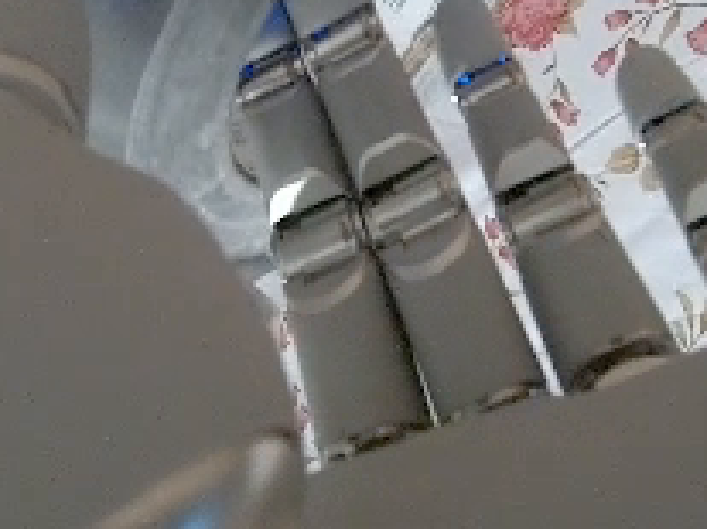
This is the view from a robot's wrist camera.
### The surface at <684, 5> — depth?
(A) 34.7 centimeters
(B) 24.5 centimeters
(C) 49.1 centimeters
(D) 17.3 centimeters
C

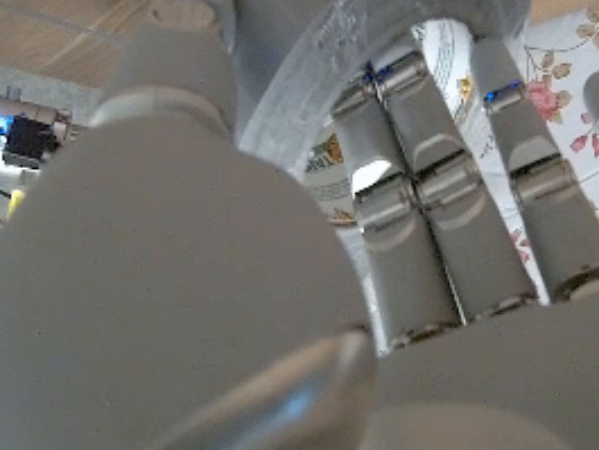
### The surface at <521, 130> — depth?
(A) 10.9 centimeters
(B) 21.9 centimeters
A

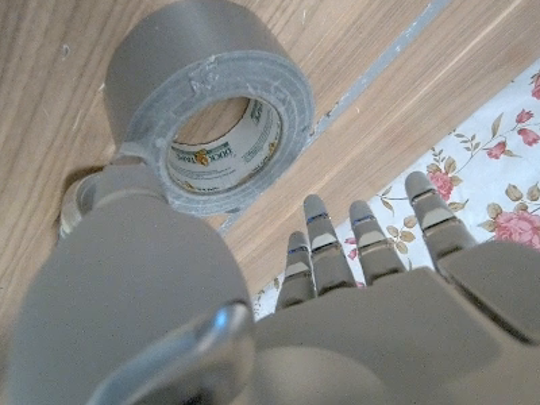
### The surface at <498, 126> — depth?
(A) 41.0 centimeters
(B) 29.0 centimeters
A

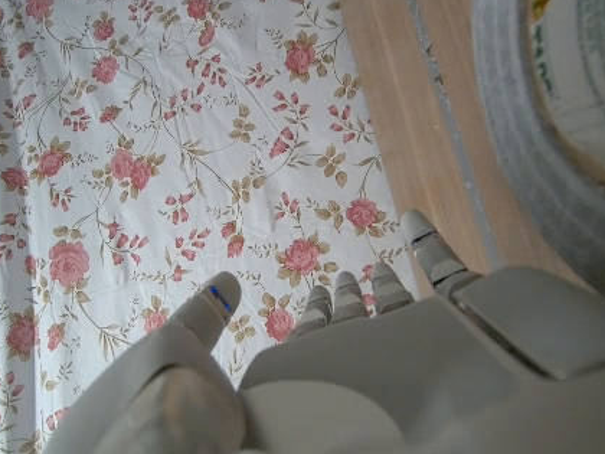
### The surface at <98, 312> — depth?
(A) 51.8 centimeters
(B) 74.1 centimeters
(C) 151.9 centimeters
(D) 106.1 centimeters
A

